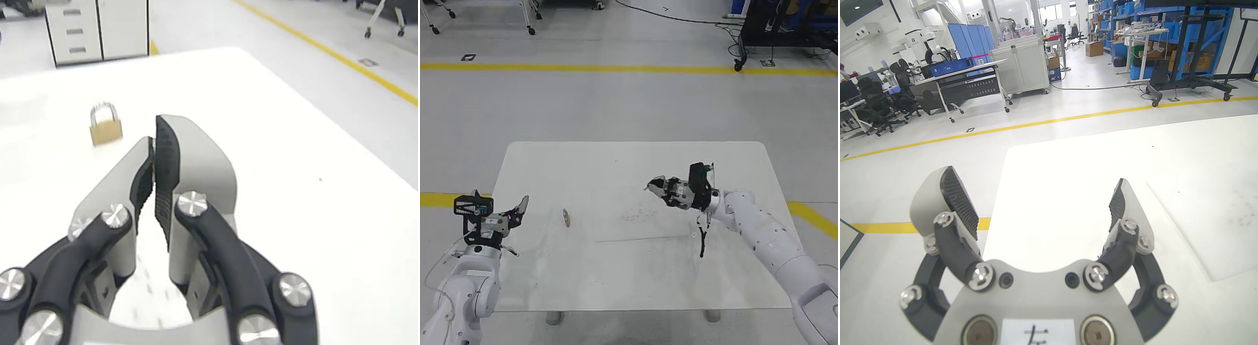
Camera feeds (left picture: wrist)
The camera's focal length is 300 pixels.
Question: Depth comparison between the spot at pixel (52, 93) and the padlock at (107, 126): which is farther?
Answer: The spot at pixel (52, 93).

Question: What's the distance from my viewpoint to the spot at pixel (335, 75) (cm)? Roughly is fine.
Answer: Approx. 231 cm.

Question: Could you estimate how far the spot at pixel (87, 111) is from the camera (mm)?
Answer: Approx. 461 mm.

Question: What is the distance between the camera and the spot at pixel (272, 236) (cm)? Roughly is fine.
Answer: Approx. 32 cm.

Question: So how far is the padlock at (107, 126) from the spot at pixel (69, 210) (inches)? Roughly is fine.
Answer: Approx. 5 in.

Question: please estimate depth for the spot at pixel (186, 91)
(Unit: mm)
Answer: Approx. 523 mm.

